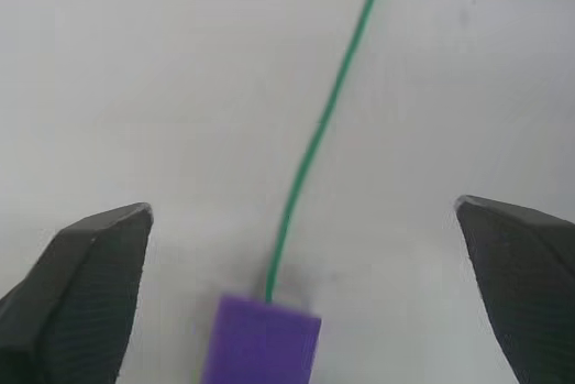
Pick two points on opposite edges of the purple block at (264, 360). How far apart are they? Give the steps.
Real size ≈ 2.7 cm
Edge pixels: (209, 348), (310, 370)
Size in the image = √((310 - 209)² + (370 - 348)²) = 103 px
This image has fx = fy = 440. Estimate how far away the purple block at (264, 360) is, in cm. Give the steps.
Distance from the camera = focal length · real size / size in the image = 440 · 2.7 / 103 = 11.5 cm
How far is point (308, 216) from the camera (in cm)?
14.2
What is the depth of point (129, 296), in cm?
7.9
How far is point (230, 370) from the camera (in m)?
0.114
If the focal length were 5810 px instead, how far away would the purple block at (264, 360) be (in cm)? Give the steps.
Distance from the camera = focal length · real size / size in the image = 5810 · 2.7 / 103 = 152.3 cm
